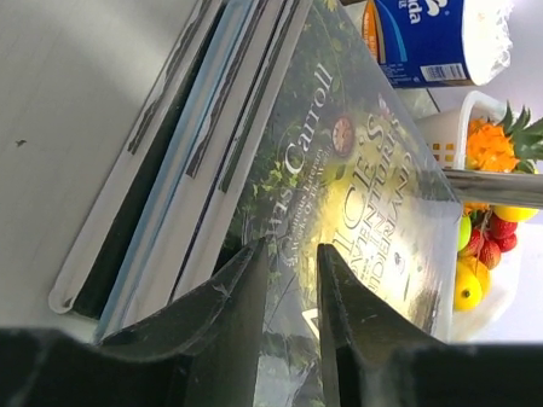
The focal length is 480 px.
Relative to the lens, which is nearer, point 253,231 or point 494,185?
point 253,231

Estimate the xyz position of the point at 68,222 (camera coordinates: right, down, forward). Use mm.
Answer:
(-73, 7, 176)

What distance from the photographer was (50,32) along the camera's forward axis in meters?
0.16

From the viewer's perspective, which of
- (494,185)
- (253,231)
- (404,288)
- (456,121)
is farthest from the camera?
(456,121)

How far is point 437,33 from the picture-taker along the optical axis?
16.28 inches

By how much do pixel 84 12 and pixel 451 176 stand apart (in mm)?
281

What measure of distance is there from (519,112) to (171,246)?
533 mm

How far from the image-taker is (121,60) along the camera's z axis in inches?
7.25

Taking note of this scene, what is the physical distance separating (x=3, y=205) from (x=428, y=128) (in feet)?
1.26

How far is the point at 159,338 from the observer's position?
0.251ft

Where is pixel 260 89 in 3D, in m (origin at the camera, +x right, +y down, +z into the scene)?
(-0.004, -0.040, 0.165)

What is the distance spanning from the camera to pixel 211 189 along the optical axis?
15.8 centimetres

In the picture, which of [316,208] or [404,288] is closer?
[316,208]

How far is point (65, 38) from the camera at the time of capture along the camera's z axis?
16.7 cm

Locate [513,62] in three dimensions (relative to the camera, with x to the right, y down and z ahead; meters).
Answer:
(0.271, -0.159, 0.506)

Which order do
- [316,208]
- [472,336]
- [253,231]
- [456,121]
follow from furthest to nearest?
[472,336] → [456,121] → [316,208] → [253,231]

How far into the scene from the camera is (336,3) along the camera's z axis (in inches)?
7.26

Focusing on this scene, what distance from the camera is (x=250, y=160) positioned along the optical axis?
0.15 m

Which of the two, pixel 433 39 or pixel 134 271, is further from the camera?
pixel 433 39

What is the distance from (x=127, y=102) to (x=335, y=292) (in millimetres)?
127

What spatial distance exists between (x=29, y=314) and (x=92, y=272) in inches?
1.00

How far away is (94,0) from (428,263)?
0.23 metres

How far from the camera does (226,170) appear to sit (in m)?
0.15
